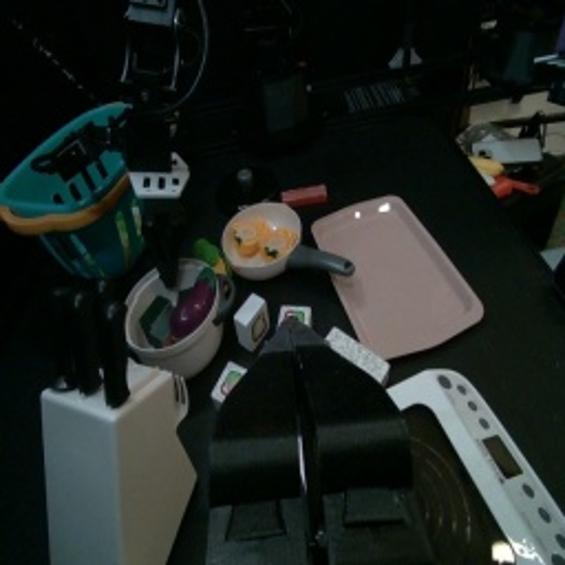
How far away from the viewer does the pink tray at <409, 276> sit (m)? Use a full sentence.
Along the camera's viewing axis, the pink tray at <409, 276> is 0.424 meters out.
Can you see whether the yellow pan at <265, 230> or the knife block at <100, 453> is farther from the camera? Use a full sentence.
Measured from the camera, the farther of the yellow pan at <265, 230> and the knife block at <100, 453> is the yellow pan.
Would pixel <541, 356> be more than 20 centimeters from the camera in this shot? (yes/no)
Yes
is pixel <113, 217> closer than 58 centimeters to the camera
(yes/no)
Yes
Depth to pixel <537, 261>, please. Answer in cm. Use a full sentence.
From the lens, pixel <537, 261> is about 41.0 centimeters away.
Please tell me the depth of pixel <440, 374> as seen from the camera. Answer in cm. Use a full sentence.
The estimated depth of pixel <440, 374> from the camera is 32.2 centimeters.
